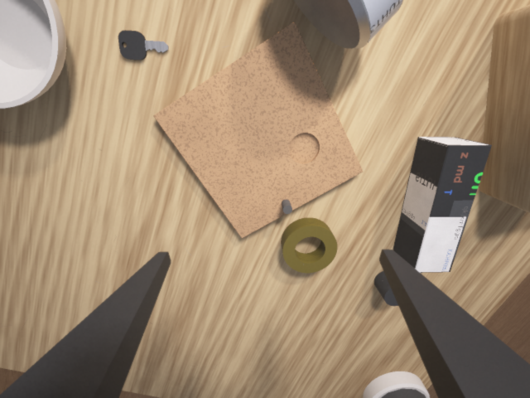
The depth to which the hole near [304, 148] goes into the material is 4mm.
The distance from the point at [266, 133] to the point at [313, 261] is 142mm.
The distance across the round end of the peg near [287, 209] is 9mm.
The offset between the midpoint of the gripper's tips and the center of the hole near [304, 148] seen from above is 43mm.
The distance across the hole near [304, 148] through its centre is 29mm.
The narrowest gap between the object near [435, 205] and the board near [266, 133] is 53mm.
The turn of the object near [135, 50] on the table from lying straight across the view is 3 degrees.
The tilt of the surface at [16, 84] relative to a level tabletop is 51 degrees.
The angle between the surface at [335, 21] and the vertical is 0 degrees.
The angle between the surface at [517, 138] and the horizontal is 90 degrees.
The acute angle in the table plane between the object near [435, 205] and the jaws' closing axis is 88 degrees.
